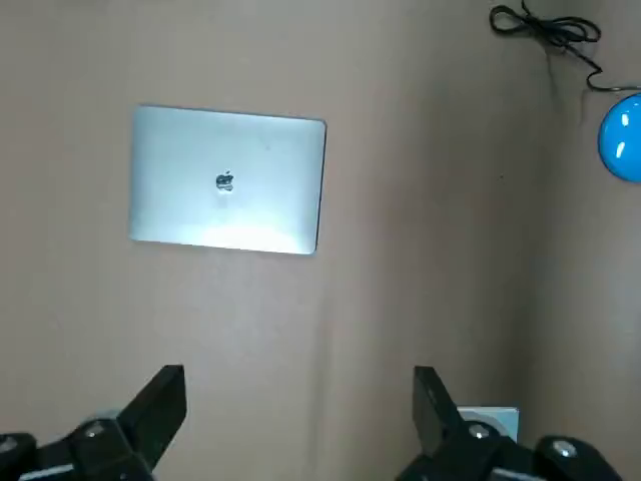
Prompt: Report the depth value at pixel <213, 349>.
Response: Approximately 64.9 cm

Prompt: depth from camera for pixel <420, 207>
Response: Approximately 63.2 cm

Prompt: Any idea how far pixel <420, 207> is from pixel <67, 215>?
Response: Approximately 57.4 cm

Prompt: Can you tell how far pixel <27, 370> is from the camera?
Response: Approximately 64.8 cm

